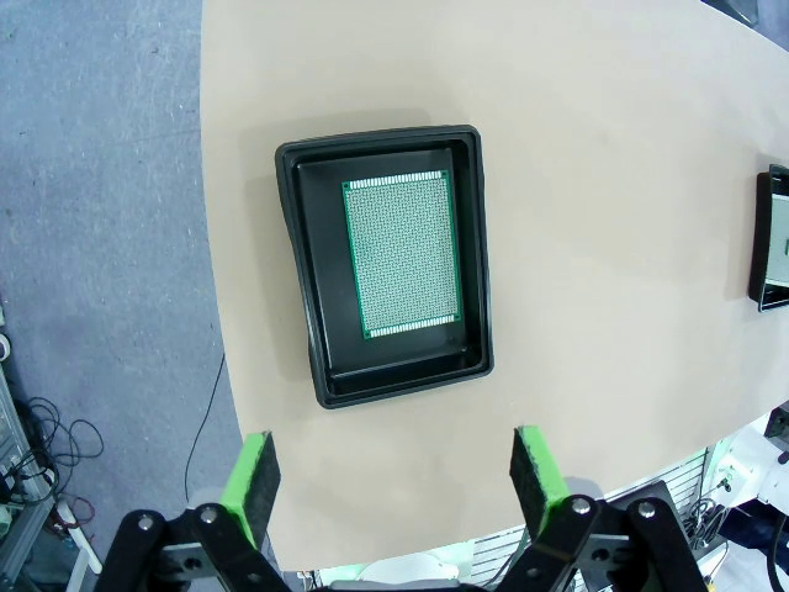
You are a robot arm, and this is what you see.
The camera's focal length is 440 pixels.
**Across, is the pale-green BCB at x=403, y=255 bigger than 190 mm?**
No

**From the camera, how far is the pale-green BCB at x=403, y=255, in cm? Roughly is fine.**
About 33 cm

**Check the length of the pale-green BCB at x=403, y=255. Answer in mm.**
About 119 mm

